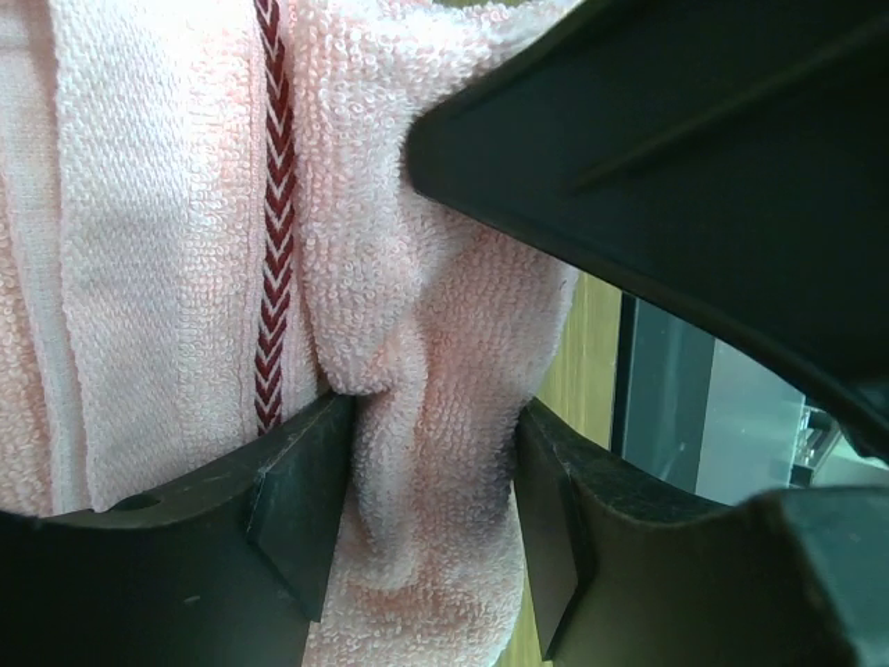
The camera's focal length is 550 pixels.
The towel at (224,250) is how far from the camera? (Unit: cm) 11.4 cm.
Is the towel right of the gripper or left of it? Left.
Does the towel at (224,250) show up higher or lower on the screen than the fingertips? Higher.
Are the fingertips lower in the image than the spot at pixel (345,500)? No.
